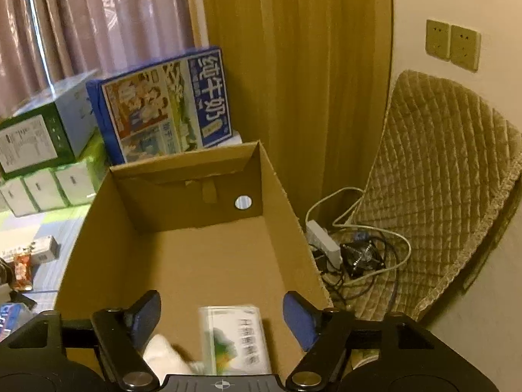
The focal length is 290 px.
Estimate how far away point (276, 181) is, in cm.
29.6
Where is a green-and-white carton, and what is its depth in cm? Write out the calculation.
Location: (236, 340)
Edges: (201, 343), (265, 338)
Size in pixels = sqrt((265 - 201)**2 + (343 - 338)**2) = 64 px
Actual size ~ 6.4 cm
Depth = focal length * actual size / size in pixels = 290 * 6.4 / 64 = 29.0 cm
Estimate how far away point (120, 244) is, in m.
0.375
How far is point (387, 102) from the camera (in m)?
0.683
